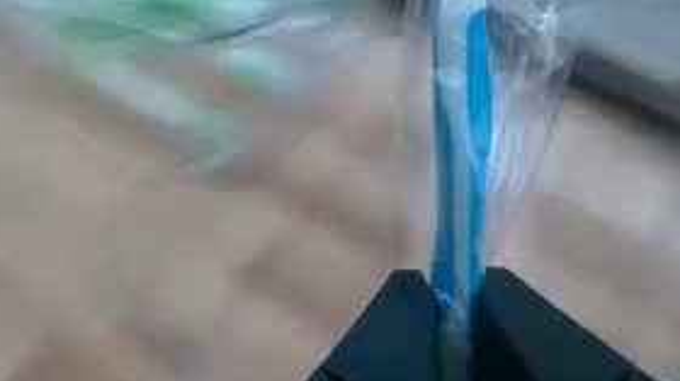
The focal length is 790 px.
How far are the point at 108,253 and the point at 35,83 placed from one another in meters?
0.107

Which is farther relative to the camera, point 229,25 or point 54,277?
point 229,25

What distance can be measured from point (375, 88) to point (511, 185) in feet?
0.296

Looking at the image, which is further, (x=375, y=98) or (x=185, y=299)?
(x=375, y=98)

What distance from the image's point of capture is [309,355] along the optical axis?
0.322 metres

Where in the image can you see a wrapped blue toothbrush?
(469, 91)

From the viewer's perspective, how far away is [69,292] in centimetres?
33.6

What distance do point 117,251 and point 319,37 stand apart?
5.85 inches

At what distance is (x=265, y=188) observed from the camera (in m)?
0.366

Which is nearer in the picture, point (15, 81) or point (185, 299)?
point (185, 299)

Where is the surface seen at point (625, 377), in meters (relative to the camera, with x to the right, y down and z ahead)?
(0.026, 0.017, 0.071)

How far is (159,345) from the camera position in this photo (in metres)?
0.324

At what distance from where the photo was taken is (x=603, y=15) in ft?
1.351

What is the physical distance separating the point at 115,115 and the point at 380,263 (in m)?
0.149

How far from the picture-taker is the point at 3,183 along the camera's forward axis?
1.198 feet

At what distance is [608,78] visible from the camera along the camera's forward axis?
39.1 centimetres

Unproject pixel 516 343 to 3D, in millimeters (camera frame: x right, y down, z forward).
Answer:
(18, 15, 79)

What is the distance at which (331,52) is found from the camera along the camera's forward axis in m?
0.406
